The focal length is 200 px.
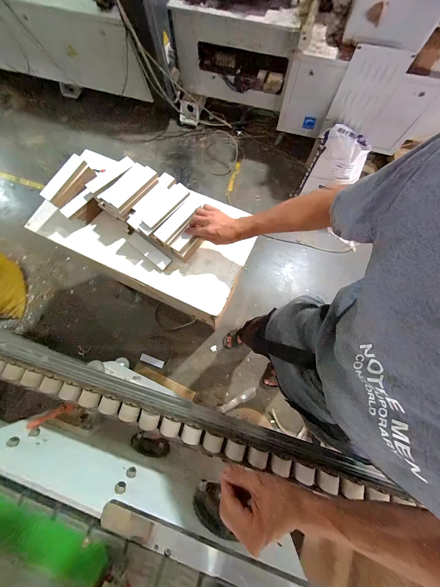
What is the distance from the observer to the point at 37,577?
0.25 m

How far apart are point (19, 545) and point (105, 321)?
1.12 m

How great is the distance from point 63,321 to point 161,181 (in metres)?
1.24

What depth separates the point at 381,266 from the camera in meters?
0.22

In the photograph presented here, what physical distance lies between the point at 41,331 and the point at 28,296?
13.82 inches

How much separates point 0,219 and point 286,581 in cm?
252.7

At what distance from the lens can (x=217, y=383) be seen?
120.6cm

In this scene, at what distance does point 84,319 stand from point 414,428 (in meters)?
1.55

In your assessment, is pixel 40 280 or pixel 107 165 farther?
pixel 40 280

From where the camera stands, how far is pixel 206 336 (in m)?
1.29

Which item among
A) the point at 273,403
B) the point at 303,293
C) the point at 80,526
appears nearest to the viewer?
the point at 80,526

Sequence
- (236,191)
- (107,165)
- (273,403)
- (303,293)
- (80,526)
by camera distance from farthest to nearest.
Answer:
1. (236,191)
2. (303,293)
3. (273,403)
4. (107,165)
5. (80,526)

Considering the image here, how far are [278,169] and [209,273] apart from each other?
158.7 centimetres

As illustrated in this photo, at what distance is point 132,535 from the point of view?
0.33m

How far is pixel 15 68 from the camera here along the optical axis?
1.60 meters

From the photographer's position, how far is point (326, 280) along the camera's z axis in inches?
54.58

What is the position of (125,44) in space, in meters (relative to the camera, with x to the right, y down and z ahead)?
(-0.611, -1.606, 1.319)

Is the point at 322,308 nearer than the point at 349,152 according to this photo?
Yes

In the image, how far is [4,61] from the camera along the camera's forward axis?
153.4cm

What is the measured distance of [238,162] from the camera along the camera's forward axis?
5.657 feet

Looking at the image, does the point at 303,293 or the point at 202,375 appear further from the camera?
the point at 303,293

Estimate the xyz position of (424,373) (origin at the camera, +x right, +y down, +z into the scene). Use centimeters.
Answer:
(16.8, 6.6, 16.8)

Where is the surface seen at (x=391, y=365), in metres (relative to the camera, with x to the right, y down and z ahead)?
(0.167, 0.070, 0.199)
